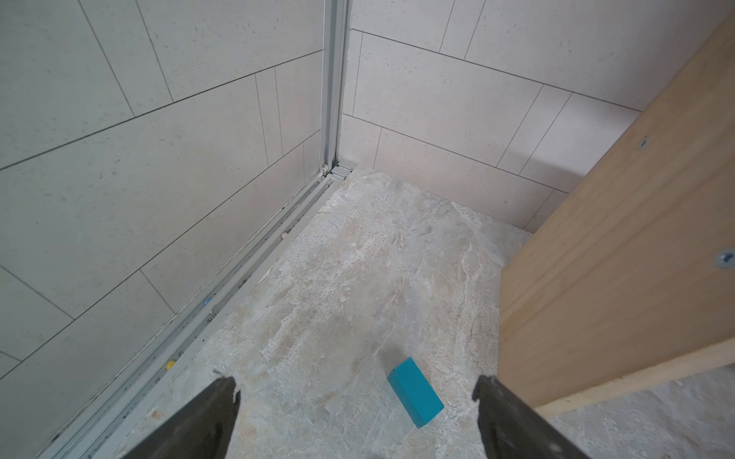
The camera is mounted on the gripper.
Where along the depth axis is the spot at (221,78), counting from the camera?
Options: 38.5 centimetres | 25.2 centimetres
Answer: 25.2 centimetres
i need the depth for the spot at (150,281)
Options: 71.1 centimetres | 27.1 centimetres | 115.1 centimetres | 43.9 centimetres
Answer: 27.1 centimetres
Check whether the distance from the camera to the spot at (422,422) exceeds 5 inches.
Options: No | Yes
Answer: Yes
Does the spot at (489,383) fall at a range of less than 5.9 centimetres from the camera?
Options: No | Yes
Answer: No
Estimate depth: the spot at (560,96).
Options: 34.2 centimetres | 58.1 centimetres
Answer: 34.2 centimetres
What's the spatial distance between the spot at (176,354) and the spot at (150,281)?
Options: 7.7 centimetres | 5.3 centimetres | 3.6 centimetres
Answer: 7.7 centimetres
